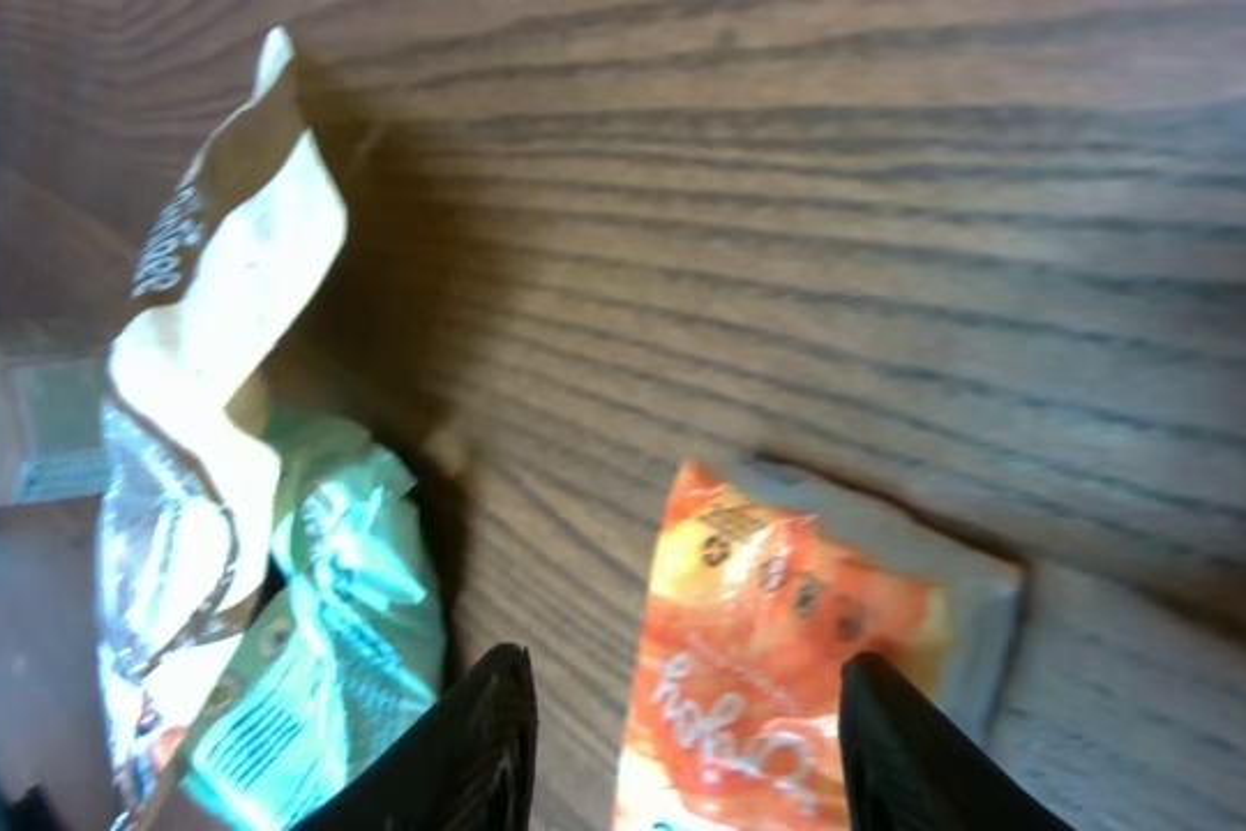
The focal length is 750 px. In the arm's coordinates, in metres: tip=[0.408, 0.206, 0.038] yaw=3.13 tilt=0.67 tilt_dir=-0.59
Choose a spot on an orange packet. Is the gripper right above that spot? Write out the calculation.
Orange packet: pixel (801, 578)
Where the gripper would land: (769, 644)
Error right in the picture ≈ 0.004 m
Error up in the picture ≈ 0.010 m
Picture right, in the arm's axes = (cos(yaw), sin(yaw)) = (cos(3.13), sin(3.13)) = (-1.000, 0.012)
Picture up, in the arm's axes = (-sin(yaw), cos(yaw)) = (-0.012, -1.000)
Move = error right × picture right + error up × picture up = 0.004 × (-1.000, 0.012) + 0.010 × (-0.012, -1.000) = (-0.004, -0.010) m
New position = tip + move = (0.408, 0.206) + (-0.004, -0.010) = (0.404, 0.196) m
Distance to move = √((-0.004)² + (-0.010)²) = 0.011 m
Lined up (within 0.02 m)? 0.011 < 0.02, so yes
